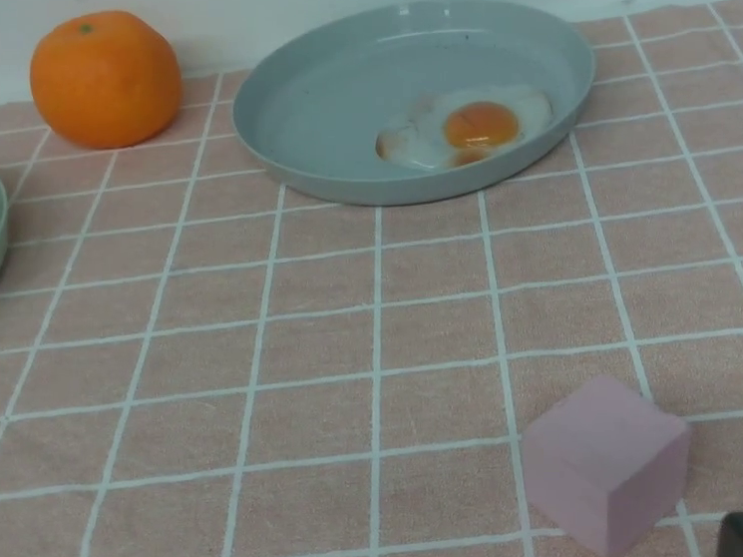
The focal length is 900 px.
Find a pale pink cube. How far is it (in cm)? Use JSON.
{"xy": [603, 462], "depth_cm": 25.1}
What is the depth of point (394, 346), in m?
0.35
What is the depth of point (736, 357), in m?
0.32
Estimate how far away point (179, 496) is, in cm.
31.0
